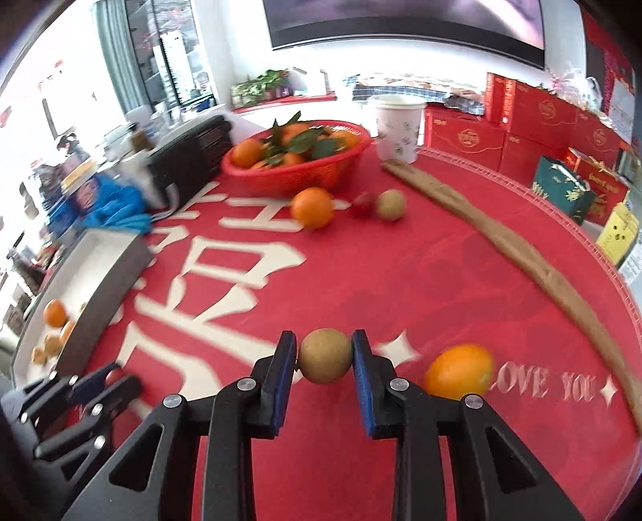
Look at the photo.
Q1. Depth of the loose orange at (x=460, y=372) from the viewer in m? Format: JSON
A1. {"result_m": 0.094}

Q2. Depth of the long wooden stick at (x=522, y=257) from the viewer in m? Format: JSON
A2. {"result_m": 0.155}

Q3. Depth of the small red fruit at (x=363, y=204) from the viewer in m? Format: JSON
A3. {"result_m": 0.207}

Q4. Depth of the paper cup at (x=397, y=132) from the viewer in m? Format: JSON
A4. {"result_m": 0.248}

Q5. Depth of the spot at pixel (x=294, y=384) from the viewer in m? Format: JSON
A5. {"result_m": 0.132}

